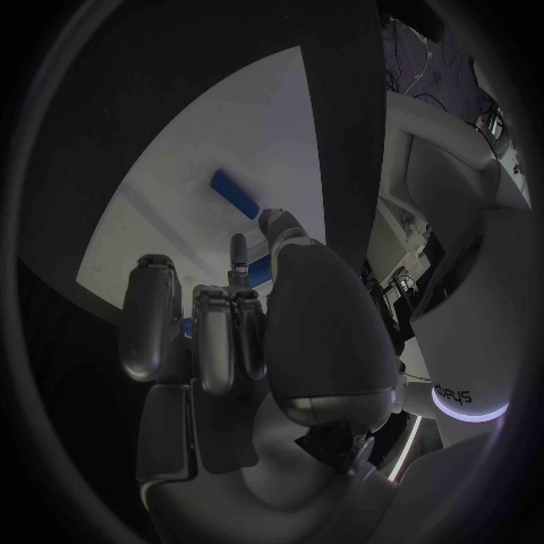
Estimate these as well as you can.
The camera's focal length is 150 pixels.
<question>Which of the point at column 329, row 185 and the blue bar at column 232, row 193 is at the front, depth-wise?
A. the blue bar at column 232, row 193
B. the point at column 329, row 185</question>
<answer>A.</answer>
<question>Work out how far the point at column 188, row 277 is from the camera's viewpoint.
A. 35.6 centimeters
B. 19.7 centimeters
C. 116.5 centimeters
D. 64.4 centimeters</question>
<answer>B.</answer>
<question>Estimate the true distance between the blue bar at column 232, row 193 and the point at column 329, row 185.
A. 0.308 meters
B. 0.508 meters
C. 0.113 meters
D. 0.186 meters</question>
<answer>C.</answer>
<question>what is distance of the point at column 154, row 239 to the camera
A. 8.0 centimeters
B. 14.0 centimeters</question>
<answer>B.</answer>
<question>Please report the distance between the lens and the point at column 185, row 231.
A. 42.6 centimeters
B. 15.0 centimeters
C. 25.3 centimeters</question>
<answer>B.</answer>
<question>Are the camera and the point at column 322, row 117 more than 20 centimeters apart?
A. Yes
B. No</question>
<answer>B.</answer>
